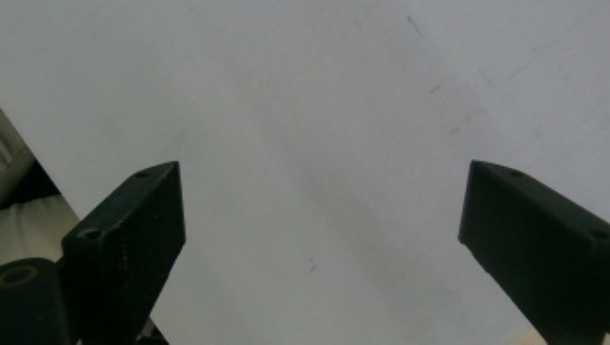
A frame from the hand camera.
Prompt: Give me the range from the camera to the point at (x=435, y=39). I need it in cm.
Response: 22.7 cm

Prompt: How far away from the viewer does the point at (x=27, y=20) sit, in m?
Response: 0.234 m

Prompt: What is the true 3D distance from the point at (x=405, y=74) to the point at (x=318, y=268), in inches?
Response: 5.0 in

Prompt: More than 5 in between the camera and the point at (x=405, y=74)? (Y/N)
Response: Y

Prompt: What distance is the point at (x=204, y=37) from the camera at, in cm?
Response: 23.1 cm

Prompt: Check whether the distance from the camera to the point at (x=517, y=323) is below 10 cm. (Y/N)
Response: N

